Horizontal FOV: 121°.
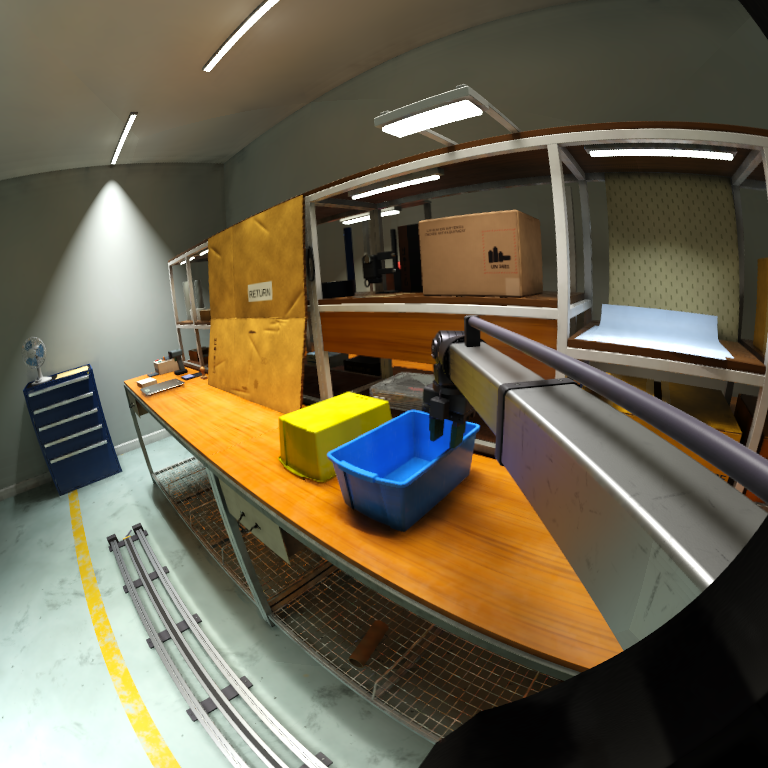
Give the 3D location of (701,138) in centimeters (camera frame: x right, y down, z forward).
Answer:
(63.5, -49.1, 40.2)

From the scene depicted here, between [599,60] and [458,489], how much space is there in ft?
6.610

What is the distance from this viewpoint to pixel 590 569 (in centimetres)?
16.6

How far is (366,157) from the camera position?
210.3 centimetres

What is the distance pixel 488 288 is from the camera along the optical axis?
856mm

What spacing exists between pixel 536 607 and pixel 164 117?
343.7 centimetres

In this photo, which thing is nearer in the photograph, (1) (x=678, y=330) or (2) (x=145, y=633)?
(1) (x=678, y=330)

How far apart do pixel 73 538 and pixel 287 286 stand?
7.594 ft

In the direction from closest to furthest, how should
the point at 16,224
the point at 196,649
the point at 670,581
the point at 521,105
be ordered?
the point at 670,581
the point at 196,649
the point at 521,105
the point at 16,224

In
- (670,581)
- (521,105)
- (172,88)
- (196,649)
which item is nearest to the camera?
(670,581)

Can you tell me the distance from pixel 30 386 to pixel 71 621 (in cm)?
206.2

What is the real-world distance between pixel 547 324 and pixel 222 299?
1.576 m

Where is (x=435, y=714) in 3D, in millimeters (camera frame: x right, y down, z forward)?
(178, 1141, 876)

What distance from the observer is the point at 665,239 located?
74.9 centimetres

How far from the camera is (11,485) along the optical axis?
6.658 ft

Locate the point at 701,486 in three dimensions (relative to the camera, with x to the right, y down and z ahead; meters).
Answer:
(0.167, 0.054, 0.133)

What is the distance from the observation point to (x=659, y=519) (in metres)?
0.122

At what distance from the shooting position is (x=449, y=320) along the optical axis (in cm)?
95.1

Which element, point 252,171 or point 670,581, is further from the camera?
point 252,171

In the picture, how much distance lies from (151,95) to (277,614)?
124.81 inches

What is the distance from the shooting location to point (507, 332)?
14.77 inches

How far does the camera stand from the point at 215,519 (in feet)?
6.753

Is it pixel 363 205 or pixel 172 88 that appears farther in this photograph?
pixel 172 88
